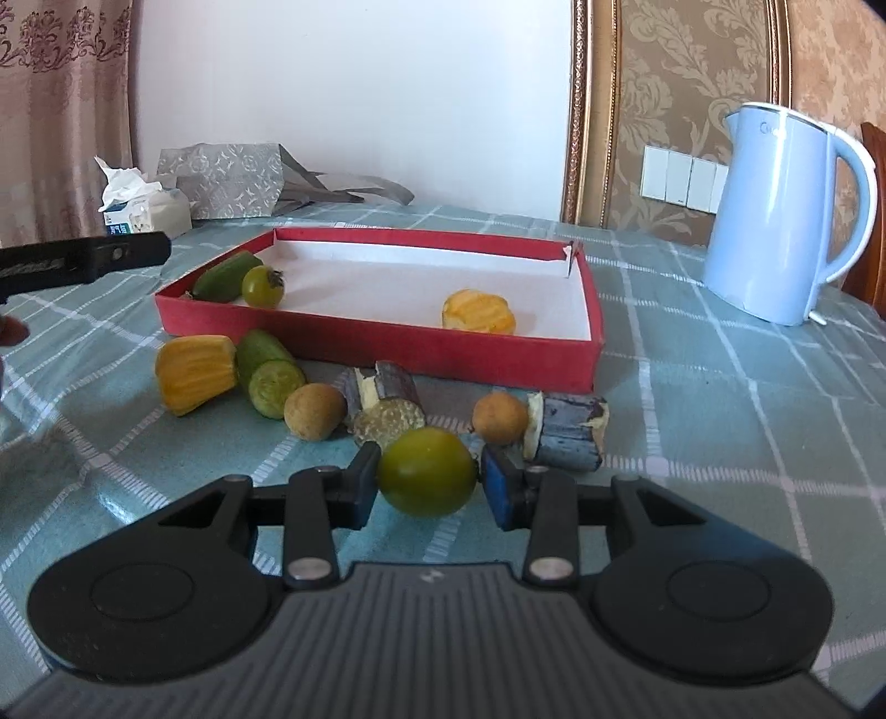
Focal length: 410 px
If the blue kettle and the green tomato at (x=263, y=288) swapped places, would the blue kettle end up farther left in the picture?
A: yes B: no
A

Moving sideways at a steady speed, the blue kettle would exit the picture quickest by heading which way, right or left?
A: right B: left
A

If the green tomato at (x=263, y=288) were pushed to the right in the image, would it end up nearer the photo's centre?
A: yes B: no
A

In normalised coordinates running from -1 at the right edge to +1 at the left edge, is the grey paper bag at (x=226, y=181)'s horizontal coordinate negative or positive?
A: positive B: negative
A

